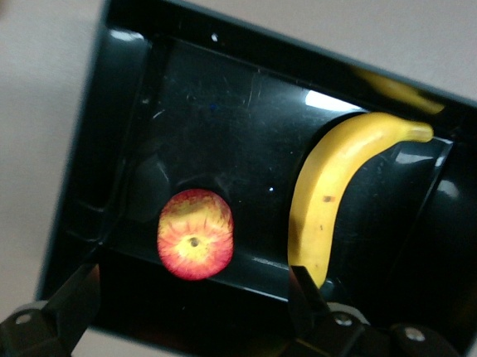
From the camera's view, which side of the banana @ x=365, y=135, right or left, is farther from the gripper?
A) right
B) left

A

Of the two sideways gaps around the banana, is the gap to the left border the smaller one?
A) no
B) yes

A

